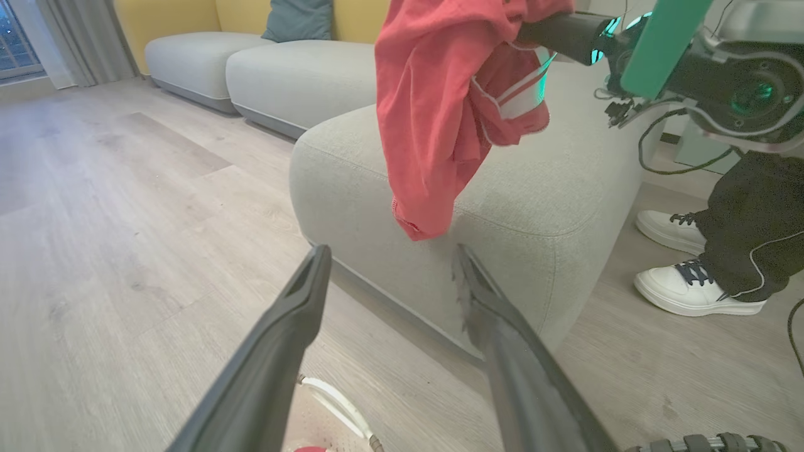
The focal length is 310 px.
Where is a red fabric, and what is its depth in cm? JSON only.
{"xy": [450, 61], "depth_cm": 18.7}
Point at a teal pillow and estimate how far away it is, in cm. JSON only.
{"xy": [299, 17], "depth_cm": 159.9}
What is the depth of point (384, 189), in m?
0.451
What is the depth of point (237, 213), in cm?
96.1
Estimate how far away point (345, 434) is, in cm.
39.4
